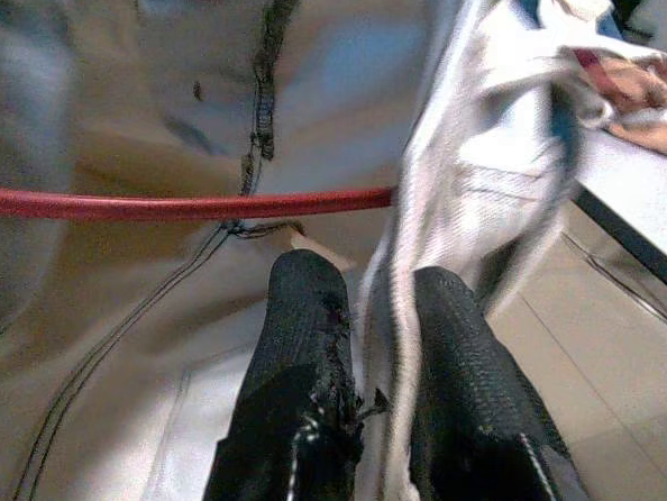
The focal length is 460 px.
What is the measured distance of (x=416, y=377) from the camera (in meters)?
0.069

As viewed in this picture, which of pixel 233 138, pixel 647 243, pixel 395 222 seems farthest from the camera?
pixel 647 243

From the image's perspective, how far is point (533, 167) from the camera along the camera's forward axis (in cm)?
11.5

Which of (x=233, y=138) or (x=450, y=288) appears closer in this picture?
(x=450, y=288)

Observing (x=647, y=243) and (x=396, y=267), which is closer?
(x=396, y=267)

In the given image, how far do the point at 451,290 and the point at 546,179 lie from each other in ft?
0.199

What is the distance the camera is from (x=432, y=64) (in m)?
0.093

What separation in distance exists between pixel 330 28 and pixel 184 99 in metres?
0.062

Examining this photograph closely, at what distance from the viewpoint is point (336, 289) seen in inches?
3.10

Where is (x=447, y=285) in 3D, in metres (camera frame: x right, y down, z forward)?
(0.019, 0.006, 0.077)

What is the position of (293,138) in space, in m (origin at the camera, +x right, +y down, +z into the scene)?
(-0.013, -0.035, 0.142)

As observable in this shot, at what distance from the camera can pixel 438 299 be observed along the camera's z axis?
74 millimetres

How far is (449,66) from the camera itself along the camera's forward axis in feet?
0.283

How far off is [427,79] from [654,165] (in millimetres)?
532

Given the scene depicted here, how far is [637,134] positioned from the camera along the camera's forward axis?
0.538m

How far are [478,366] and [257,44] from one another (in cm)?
11.3

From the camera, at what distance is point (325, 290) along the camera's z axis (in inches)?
3.03

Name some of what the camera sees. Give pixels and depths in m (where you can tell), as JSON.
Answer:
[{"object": "jacket", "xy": [386, 347], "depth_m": 0.076}, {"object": "red hanger bar", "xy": [180, 206]}]
